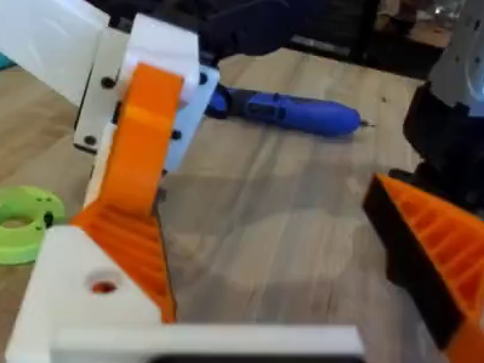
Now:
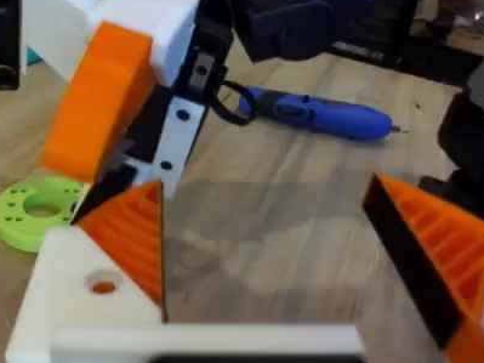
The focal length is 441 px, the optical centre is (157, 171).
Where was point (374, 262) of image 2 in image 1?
[347, 255]
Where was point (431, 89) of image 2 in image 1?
[395, 82]
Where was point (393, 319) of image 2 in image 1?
[368, 311]
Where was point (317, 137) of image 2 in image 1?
[287, 134]
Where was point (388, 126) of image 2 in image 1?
[357, 121]
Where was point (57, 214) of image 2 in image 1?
[30, 223]
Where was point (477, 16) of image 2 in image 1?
[437, 10]
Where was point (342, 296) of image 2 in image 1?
[318, 292]
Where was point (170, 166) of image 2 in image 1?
hidden
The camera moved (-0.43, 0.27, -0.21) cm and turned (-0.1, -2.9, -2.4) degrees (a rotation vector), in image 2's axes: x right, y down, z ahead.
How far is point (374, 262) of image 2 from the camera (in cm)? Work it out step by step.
Match in image 1: (347, 255)
Lens distortion: small
Corrected for the turn = (347, 255) rotated by (0.1, 2.9, 2.4) degrees = (370, 265)
Disparity in x = 370 − 374 = -4 px, too small to triangulate
Depth ≈ 41.5 cm
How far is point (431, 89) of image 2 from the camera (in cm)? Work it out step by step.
Match in image 1: (395, 82)
Lens distortion: small
Corrected for the turn = (395, 82) rotated by (0.1, 2.9, 2.4) degrees = (428, 89)
Disparity in x = 428 − 431 = -3 px, too small to triangulate
Depth ≈ 79.7 cm
